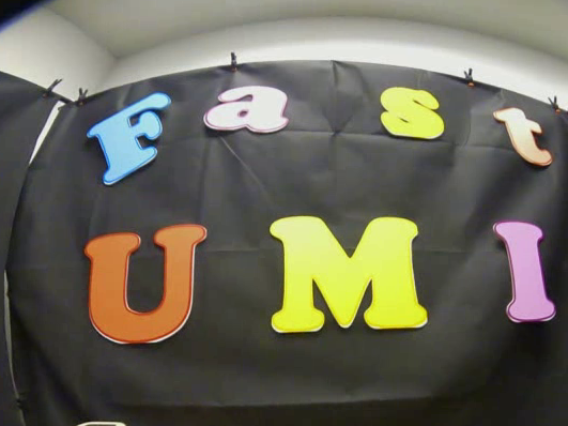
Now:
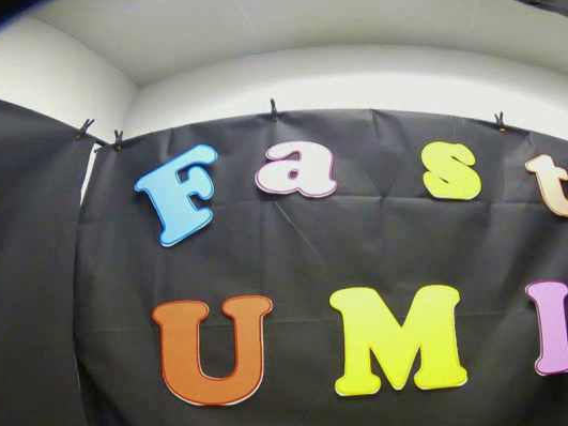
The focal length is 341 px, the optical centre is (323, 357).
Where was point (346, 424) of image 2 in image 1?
[284, 367]
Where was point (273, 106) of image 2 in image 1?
[233, 59]
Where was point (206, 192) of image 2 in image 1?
[154, 132]
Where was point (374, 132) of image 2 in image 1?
[333, 78]
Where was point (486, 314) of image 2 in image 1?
[448, 251]
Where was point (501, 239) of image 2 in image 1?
[466, 178]
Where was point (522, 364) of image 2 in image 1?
[491, 307]
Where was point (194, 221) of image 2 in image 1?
[138, 159]
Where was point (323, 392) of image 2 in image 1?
[259, 328]
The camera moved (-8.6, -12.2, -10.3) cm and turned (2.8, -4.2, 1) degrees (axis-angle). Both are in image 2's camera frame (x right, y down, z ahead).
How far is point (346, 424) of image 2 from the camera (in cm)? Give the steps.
In image 1: (284, 367)
Lens distortion: too large to triangulate
Depth ≈ 78.7 cm
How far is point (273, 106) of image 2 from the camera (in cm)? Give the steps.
In image 1: (233, 59)
Lens distortion: too large to triangulate
Depth ≈ 81.0 cm
